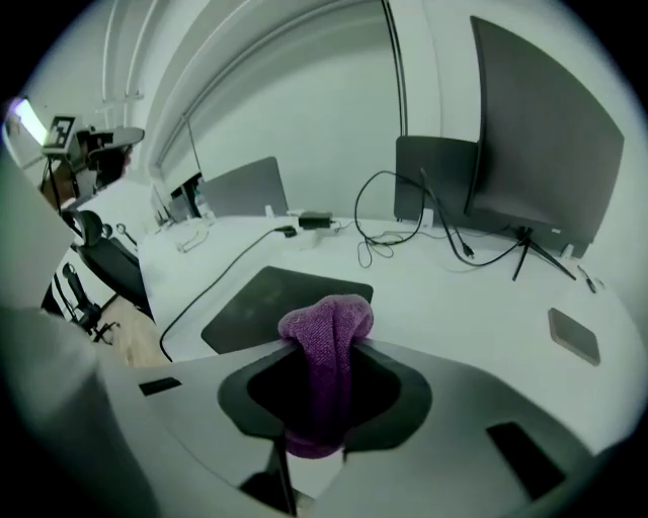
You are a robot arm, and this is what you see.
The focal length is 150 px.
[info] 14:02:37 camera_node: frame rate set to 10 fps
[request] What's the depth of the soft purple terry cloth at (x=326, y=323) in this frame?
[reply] 9.4 cm
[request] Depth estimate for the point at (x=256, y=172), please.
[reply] 57.7 cm
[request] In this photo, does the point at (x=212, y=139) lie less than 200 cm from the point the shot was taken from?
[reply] yes
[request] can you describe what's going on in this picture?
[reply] a gripper is holding a purple cloth above a white desk. the desk has a dark flat mat, some black cables and a big dark screen on a tripod-like stand. there are office chairs and more equipment off to the left.
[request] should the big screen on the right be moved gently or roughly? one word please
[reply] gently
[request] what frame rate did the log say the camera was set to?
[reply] 10 fps
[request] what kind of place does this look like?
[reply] an office or lab workspace
